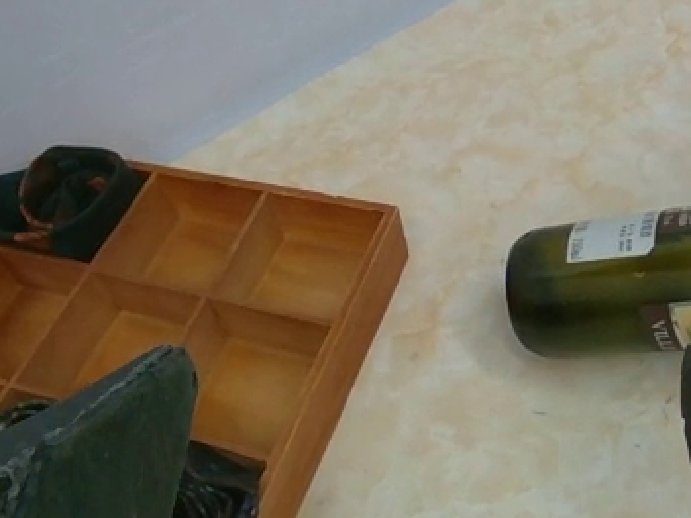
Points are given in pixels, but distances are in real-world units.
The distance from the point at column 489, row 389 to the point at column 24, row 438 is 39.9 cm.
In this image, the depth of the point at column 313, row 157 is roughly 63.2 cm.
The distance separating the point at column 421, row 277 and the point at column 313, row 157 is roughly 14.5 cm.
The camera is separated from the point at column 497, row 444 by 45.8 cm.
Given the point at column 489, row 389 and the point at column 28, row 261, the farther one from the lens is the point at column 28, row 261.
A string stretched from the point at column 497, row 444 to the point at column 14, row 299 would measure 33.7 cm.
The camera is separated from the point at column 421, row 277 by 54.0 cm.
